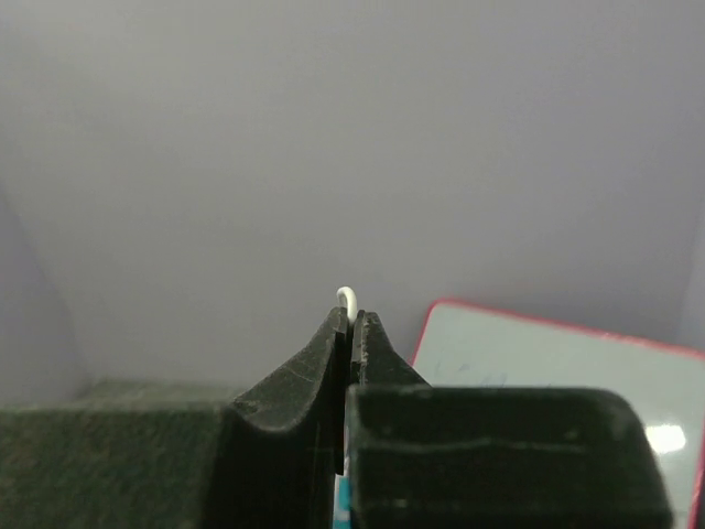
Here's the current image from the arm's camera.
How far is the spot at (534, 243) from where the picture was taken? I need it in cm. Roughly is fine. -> About 73 cm from the camera.
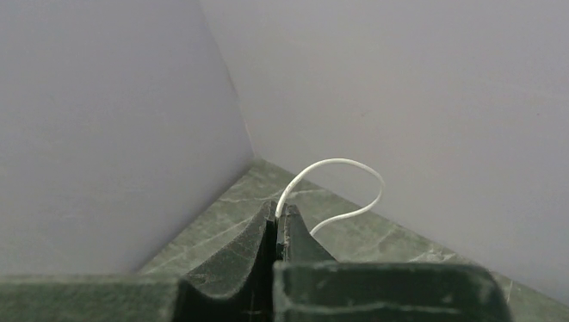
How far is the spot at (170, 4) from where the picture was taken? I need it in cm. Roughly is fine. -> About 61 cm from the camera.
